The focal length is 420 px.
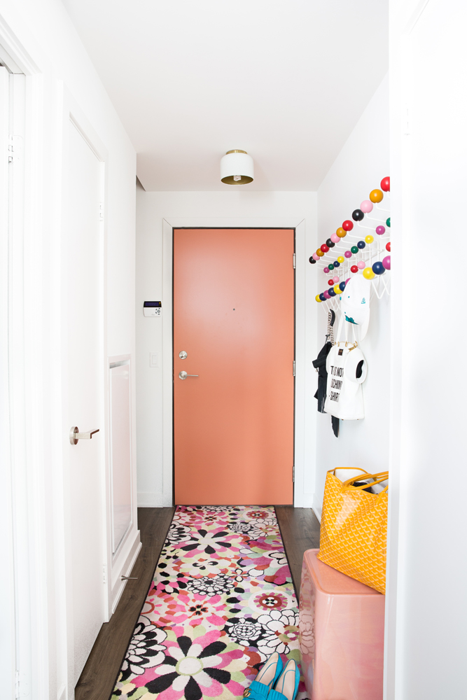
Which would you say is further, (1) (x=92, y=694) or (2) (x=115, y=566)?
(2) (x=115, y=566)

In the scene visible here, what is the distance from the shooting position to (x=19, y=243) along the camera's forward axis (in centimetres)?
120

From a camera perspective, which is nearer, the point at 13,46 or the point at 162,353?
the point at 13,46

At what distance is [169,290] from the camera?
3.11 metres

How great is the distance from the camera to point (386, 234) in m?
1.72

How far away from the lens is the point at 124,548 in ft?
7.22

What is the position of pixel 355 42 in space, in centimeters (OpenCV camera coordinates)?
(45, -114, 155)

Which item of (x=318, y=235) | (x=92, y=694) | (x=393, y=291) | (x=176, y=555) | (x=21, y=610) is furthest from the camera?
(x=318, y=235)

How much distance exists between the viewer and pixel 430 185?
0.85 m

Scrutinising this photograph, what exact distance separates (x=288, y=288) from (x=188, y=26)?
1.86 meters

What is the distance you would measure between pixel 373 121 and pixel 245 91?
0.59m

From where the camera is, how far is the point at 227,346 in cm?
310

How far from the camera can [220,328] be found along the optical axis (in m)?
3.10

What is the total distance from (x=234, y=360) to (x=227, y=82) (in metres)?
1.78

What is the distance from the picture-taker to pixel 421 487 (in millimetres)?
883

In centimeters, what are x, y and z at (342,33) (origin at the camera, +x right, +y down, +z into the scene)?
(39, -114, 151)

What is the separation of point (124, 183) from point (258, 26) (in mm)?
1026

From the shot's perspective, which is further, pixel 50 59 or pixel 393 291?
pixel 50 59

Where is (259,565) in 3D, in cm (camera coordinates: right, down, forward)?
(14, 118, 230)

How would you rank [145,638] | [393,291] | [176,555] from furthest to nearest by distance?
1. [176,555]
2. [145,638]
3. [393,291]

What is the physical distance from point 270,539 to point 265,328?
142 centimetres

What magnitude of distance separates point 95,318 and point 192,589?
1.41 m

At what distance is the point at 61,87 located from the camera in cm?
134
